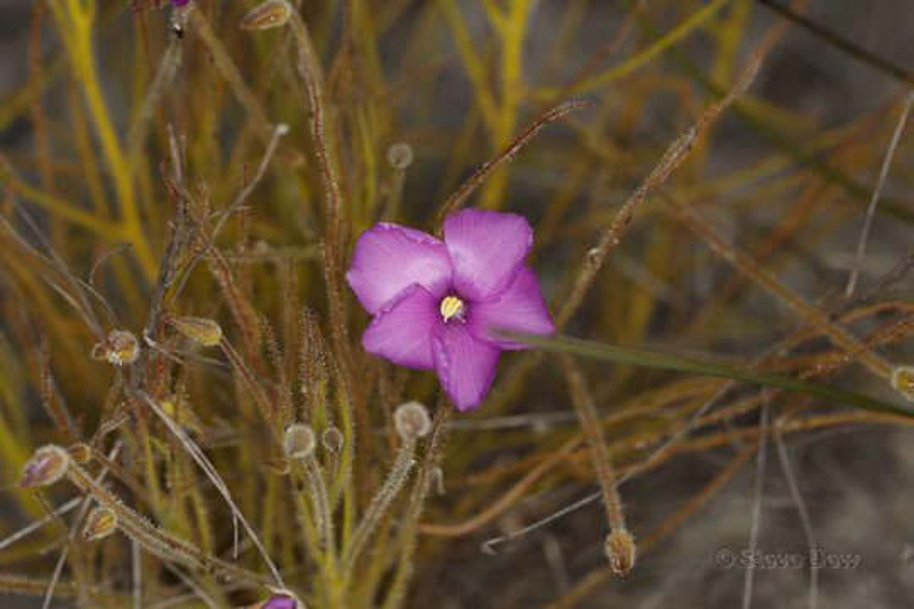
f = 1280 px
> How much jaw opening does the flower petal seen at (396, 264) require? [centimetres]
1.2 centimetres or so.
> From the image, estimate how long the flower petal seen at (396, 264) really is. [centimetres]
Maybe 1.8 centimetres.
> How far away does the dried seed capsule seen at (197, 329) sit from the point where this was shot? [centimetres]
It's 21.3 centimetres away.
